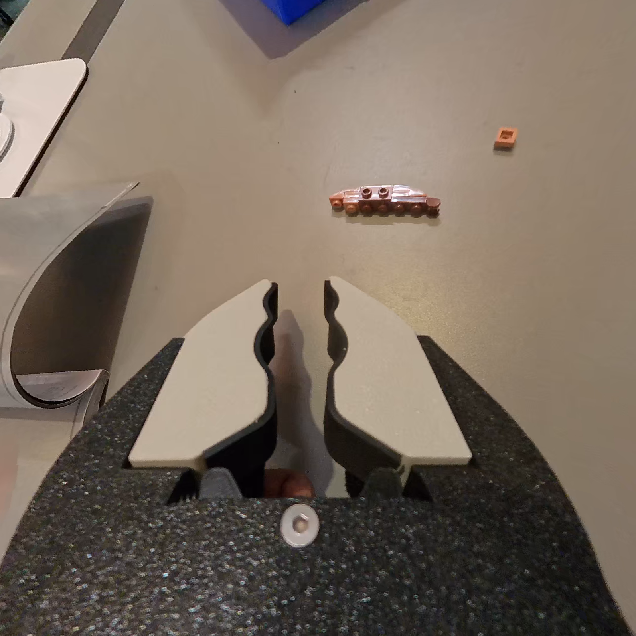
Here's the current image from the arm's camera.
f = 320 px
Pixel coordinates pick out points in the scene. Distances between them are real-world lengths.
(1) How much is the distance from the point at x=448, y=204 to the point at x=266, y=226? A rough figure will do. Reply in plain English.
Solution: My estimate is 0.10 m.
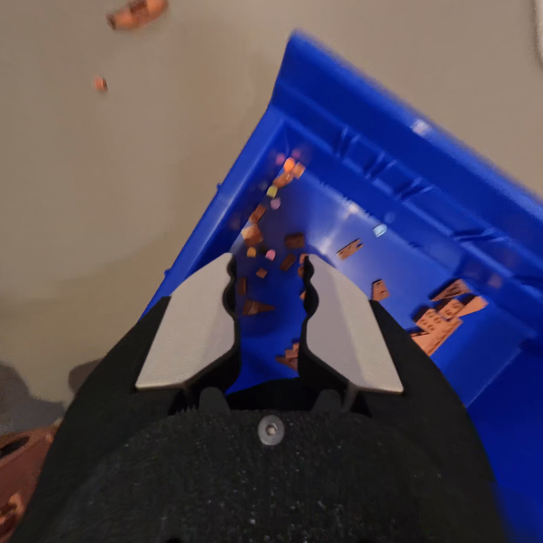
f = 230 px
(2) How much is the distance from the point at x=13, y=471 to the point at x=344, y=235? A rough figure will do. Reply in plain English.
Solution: My estimate is 0.27 m.
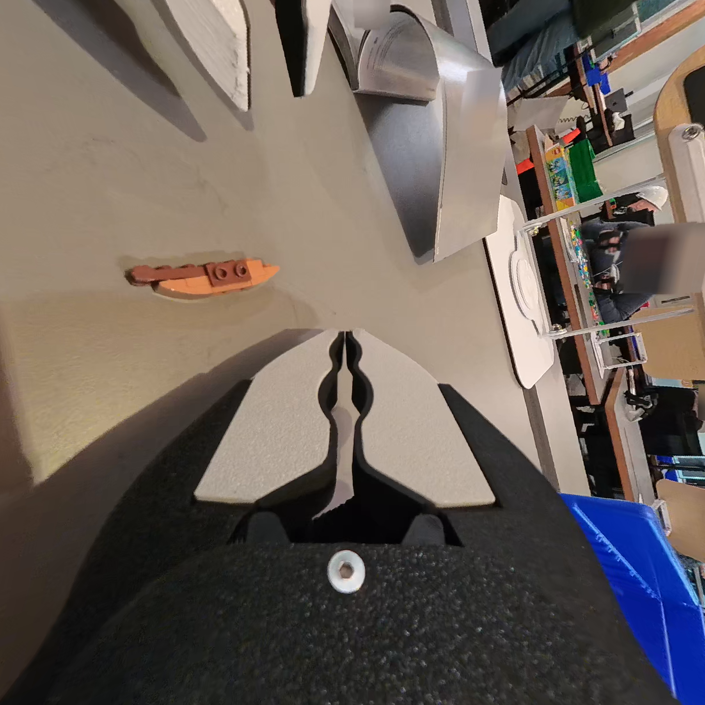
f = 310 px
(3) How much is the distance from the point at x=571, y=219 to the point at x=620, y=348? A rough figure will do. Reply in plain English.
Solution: My estimate is 0.73 m.
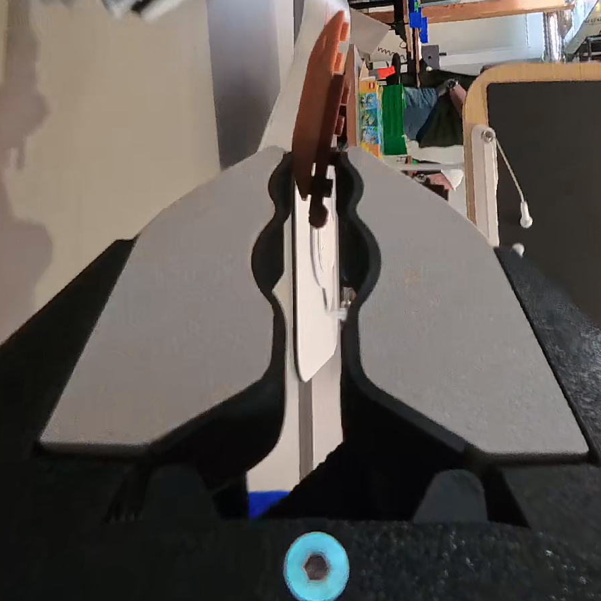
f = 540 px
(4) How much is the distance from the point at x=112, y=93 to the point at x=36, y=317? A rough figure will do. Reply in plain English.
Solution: My estimate is 0.13 m.
